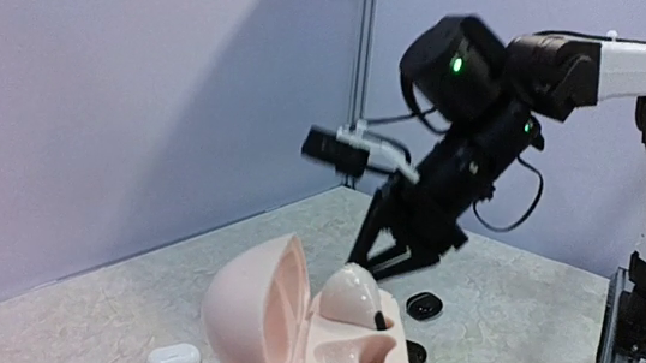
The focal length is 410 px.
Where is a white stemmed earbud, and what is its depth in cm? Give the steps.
Position in the image: (350, 297)
Edges: (323, 287), (379, 300)
Apparent size = sqrt((379 - 323)**2 + (300 - 287)**2) = 57 px
Physical size ~ 1.2 cm
Distance = focal length * physical size / apparent size = 410 * 1.2 / 57 = 8.6 cm
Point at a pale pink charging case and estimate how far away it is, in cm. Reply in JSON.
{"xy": [270, 337], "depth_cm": 6.8}
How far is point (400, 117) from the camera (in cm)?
102.7
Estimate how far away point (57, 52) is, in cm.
47.3
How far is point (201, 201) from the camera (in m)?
0.76
